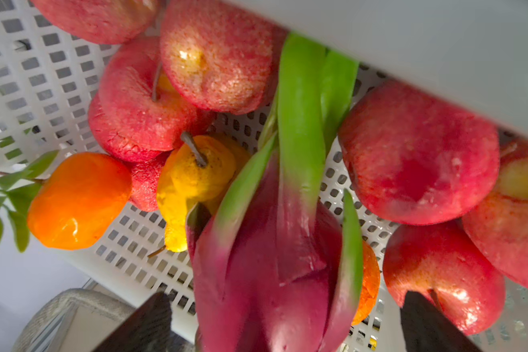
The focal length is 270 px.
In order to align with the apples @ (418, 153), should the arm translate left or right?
Right
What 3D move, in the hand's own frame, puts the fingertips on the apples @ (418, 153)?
47 millimetres right / 45 millimetres up / 21 millimetres forward
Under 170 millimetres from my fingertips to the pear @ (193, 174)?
Yes
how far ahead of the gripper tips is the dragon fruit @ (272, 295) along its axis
~9 millimetres
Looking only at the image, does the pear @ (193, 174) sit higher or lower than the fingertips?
Higher
